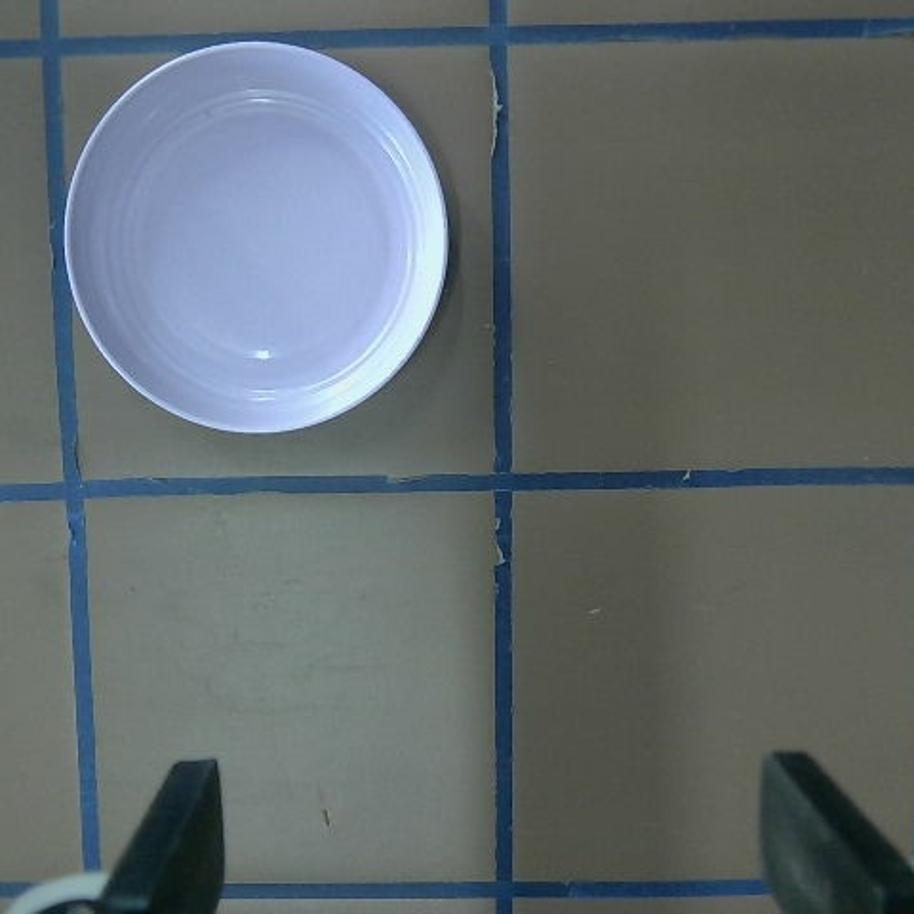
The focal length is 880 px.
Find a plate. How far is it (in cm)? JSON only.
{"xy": [256, 237], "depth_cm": 48.5}
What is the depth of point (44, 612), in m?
0.51
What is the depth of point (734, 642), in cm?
50.1
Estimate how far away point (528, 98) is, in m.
0.48
